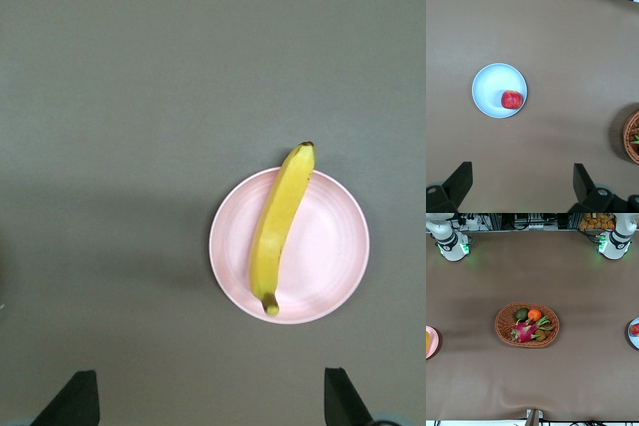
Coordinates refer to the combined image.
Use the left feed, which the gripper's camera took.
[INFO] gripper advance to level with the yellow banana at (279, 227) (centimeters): 28.6
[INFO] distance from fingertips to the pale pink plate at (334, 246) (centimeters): 35.2
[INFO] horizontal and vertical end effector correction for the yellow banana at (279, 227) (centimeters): right by 6.3 and up by 3.6
